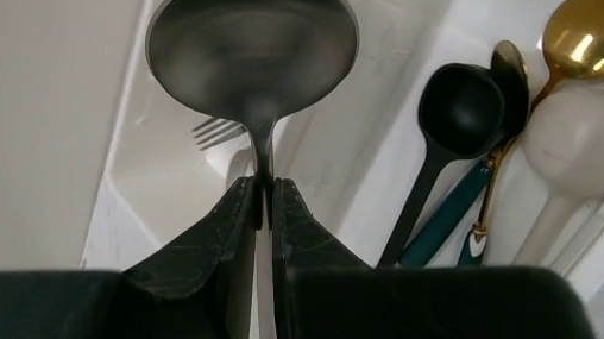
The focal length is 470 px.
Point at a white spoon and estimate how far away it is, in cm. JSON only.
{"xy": [580, 140], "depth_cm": 19.0}
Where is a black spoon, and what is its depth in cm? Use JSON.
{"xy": [457, 110], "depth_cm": 23.0}
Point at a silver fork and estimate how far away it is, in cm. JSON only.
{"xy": [208, 131], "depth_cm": 38.9}
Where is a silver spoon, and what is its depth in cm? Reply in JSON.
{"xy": [252, 43], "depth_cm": 11.5}
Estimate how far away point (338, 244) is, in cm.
9.0
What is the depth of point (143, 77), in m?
0.331
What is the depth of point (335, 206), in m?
0.320
